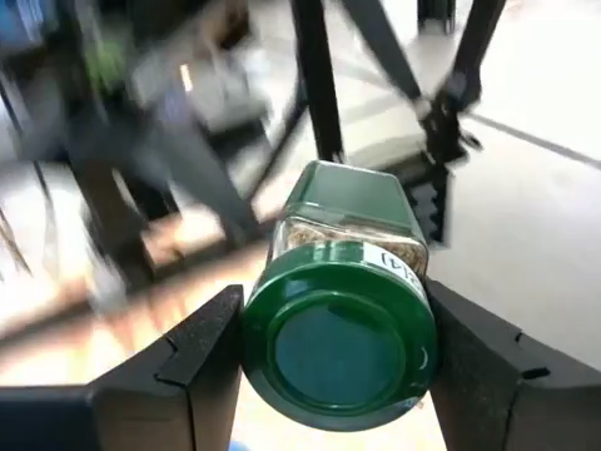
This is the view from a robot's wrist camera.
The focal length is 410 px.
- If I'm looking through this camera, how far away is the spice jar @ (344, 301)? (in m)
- The depth is 0.082 meters.
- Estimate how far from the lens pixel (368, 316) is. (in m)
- Pixel (368, 316) sits about 0.083 meters away.
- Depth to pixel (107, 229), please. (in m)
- Depth: 0.555 meters.
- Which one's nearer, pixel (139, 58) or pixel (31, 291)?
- Pixel (139, 58), I think.
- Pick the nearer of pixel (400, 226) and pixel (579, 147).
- The nearer one is pixel (400, 226).
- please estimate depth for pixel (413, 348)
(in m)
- That's 0.085 meters.
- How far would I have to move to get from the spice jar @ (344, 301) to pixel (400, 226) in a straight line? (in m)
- Approximately 0.037 meters.
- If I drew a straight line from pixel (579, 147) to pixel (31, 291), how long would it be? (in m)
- Straight line: 2.622 meters.
